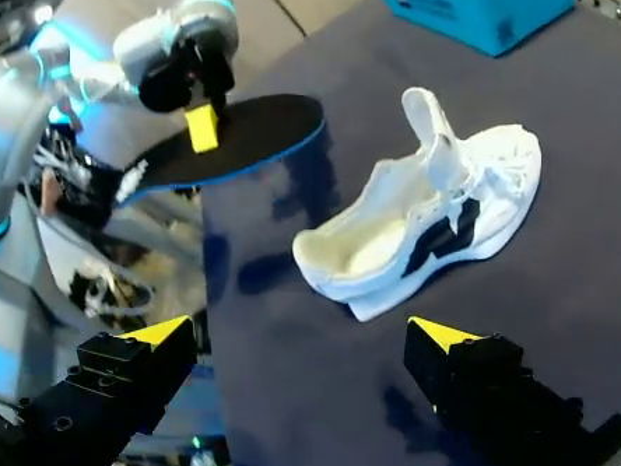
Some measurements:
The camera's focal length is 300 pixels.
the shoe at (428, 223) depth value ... 22.9 cm
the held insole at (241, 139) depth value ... 23.8 cm
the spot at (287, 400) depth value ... 32.4 cm
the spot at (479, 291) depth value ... 26.2 cm
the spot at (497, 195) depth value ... 23.7 cm
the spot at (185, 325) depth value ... 9.5 cm
